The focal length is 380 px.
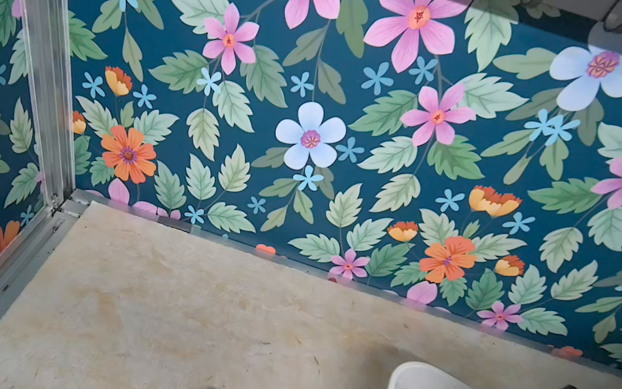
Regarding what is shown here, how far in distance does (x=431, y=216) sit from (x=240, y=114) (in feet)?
0.963

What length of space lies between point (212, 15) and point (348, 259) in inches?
14.83

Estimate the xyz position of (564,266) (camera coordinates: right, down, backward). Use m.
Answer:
(0.338, 0.097, -0.600)

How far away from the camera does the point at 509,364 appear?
58.9 cm

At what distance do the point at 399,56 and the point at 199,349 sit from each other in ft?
1.277

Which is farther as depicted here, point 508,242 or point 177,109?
point 508,242

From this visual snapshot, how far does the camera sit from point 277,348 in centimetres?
46.2

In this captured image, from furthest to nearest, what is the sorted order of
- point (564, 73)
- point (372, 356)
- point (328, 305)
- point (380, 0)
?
point (328, 305) > point (372, 356) > point (564, 73) > point (380, 0)

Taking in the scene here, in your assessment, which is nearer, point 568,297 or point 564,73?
point 564,73

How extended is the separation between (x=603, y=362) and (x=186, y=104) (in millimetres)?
744

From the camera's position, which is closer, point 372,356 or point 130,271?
point 130,271

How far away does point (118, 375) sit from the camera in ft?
1.169

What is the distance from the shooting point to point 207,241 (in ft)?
1.836

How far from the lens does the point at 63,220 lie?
0.489 m

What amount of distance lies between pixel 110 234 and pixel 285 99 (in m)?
0.301

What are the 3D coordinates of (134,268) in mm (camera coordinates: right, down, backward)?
(-239, 94, -466)

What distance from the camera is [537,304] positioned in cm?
63.6

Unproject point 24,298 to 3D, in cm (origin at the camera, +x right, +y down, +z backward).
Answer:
(-33.4, 11.3, -37.5)

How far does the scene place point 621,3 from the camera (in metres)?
0.392

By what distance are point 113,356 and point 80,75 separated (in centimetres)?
34.9

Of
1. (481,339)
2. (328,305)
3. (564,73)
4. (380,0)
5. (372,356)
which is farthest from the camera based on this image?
(481,339)

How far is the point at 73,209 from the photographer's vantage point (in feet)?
1.679

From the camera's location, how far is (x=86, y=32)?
444 millimetres
